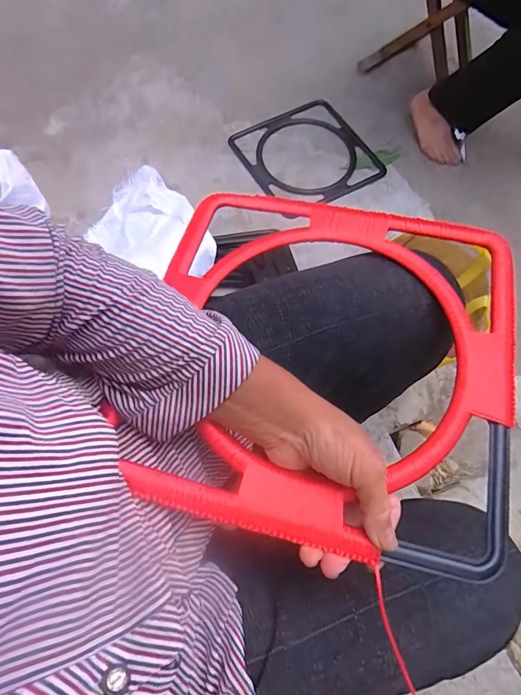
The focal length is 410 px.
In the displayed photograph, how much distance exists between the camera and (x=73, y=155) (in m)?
1.099

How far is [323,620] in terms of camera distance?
1.052ft

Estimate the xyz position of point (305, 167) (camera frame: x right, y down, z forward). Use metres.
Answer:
(0.119, -0.480, 1.088)

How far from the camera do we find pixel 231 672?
0.290 metres

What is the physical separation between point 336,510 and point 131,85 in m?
1.270

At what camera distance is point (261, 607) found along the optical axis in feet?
1.065

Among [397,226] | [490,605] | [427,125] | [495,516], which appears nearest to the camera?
[495,516]

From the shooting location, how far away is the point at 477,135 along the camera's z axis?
1077mm

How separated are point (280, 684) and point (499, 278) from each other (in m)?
0.393

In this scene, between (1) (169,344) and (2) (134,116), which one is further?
(2) (134,116)

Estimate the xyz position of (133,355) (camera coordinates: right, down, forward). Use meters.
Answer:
(-0.092, 0.006, 0.295)

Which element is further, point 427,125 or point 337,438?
point 427,125

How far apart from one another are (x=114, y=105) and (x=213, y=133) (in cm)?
31.8

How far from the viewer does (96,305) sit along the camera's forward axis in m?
0.283

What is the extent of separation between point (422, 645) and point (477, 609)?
60mm

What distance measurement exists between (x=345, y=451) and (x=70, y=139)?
118.6cm

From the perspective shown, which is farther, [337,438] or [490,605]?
[490,605]

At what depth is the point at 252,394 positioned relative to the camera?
30.5cm

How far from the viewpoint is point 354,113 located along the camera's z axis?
50.69 inches

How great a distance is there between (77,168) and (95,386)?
3.323 feet

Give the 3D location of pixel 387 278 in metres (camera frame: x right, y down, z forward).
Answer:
(0.121, -0.066, 0.389)

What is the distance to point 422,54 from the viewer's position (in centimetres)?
115.6

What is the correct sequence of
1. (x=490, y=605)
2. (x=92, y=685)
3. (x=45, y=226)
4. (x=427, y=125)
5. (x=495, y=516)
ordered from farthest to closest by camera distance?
1. (x=427, y=125)
2. (x=490, y=605)
3. (x=495, y=516)
4. (x=45, y=226)
5. (x=92, y=685)
